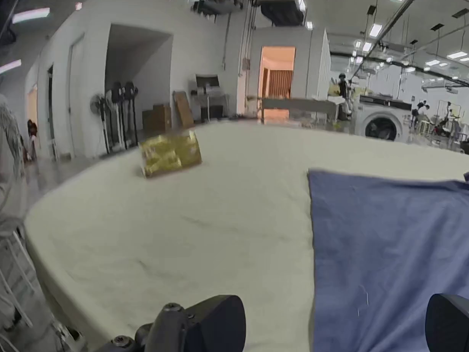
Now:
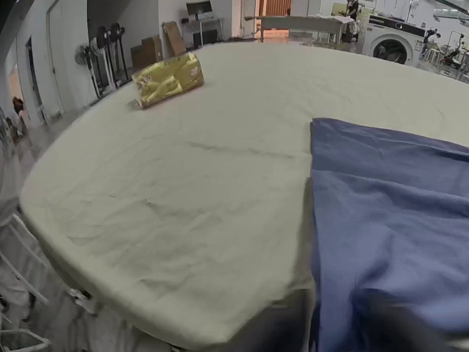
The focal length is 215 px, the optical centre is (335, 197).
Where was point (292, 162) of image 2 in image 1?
[269, 240]
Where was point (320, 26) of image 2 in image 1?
[317, 107]
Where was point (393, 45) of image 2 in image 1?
[383, 122]
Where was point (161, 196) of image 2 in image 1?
[153, 258]
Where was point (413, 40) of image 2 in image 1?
[402, 115]
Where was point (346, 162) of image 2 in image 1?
[318, 240]
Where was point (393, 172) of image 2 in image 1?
[364, 248]
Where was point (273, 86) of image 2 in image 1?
[263, 168]
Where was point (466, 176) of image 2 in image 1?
[441, 244]
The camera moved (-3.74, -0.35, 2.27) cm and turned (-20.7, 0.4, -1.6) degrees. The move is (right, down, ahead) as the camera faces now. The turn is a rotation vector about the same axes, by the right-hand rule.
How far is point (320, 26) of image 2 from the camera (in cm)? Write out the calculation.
In image 1: (317, 107)
Lens distortion: too large to triangulate
Depth by eye: about 154.5 cm
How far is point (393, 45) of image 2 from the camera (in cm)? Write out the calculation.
In image 1: (383, 122)
Lens distortion: too large to triangulate
Depth by eye: about 177.3 cm
